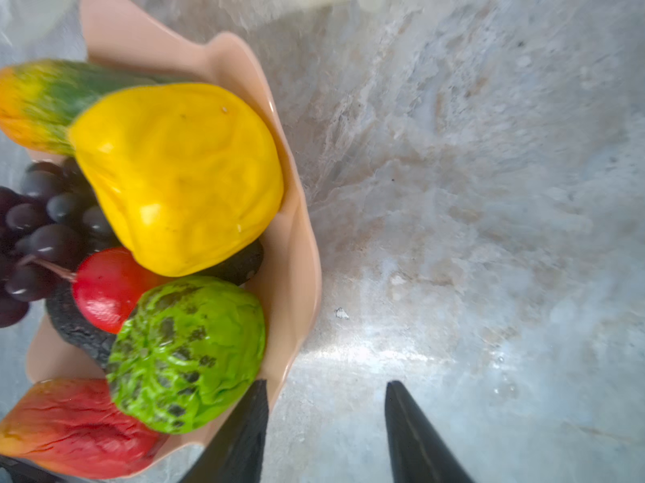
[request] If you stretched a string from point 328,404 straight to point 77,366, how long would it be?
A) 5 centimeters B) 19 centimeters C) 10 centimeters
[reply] B) 19 centimeters
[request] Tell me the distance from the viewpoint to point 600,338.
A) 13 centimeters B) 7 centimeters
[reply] A) 13 centimeters
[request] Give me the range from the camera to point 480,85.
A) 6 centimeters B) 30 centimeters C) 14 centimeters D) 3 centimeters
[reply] C) 14 centimeters
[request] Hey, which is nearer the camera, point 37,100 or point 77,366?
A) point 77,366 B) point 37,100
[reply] B) point 37,100
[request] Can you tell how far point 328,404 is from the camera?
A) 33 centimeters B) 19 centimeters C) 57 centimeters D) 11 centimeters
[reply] B) 19 centimeters
